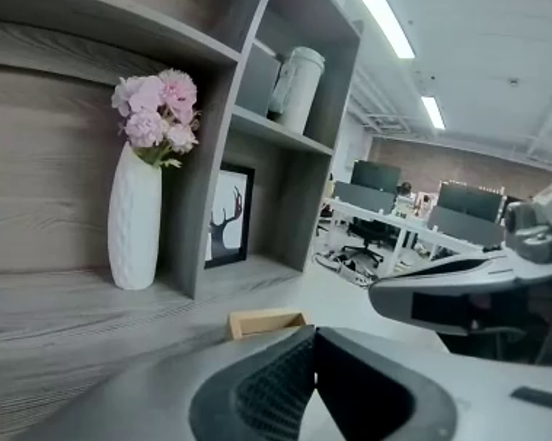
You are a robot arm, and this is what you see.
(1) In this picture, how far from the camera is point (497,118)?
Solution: 2.35 metres
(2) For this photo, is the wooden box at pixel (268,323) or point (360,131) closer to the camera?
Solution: the wooden box at pixel (268,323)
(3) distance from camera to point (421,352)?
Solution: 0.06 metres
